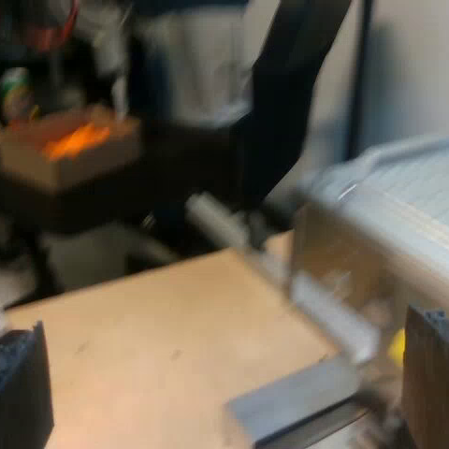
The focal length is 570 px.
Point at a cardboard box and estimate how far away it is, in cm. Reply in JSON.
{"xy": [23, 159], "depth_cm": 119.3}
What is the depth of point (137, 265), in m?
2.05
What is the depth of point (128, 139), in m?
1.30
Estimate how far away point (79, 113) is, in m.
1.35
